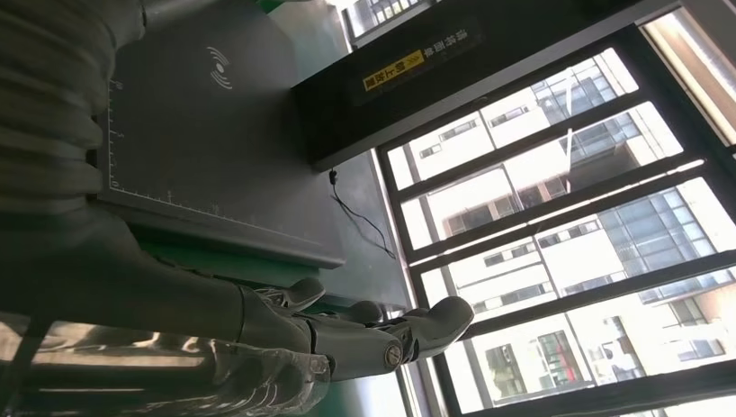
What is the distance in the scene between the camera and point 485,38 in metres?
0.485

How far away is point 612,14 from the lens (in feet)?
1.408

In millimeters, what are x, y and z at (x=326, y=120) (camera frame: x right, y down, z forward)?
(-60, -126, 554)

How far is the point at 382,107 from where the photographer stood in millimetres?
524

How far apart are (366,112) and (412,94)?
0.067m

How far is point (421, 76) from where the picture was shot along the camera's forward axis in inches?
20.09

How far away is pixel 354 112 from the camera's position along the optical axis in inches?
21.27

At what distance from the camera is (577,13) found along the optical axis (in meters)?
0.446

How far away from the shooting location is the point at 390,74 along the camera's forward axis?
0.530m

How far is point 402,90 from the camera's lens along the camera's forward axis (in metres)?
0.517

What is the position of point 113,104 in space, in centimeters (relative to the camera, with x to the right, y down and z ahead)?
(-18.5, -7.5, 28.1)

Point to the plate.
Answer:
[211, 154]
